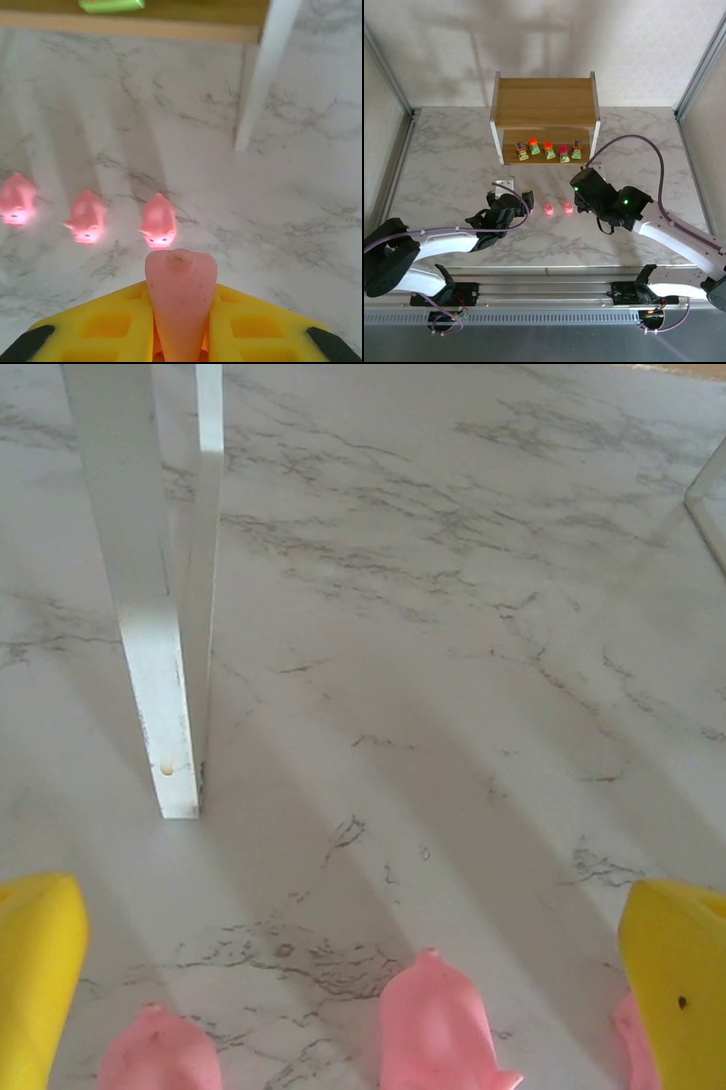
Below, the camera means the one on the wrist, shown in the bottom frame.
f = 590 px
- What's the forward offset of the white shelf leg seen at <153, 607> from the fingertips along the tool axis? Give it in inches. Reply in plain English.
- Only counting the approach direction, the white shelf leg seen at <153, 607> is forward of the fingertip plane by 1.7in.
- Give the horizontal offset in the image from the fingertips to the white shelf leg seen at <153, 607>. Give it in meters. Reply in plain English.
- Lining my fingers up with the white shelf leg seen at <153, 607> takes a sideways move of 0.040m left.
